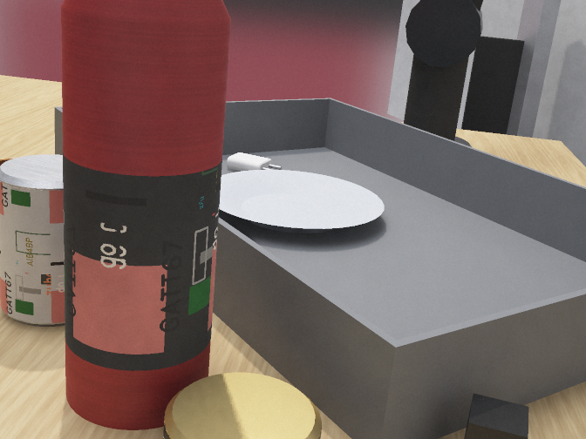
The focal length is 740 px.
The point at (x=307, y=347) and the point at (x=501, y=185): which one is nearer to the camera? The point at (x=307, y=347).
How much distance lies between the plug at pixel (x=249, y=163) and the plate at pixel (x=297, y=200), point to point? 117 millimeters.
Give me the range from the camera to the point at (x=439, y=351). 422 millimeters.
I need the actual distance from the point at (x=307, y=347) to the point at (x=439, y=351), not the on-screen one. 90 millimeters.
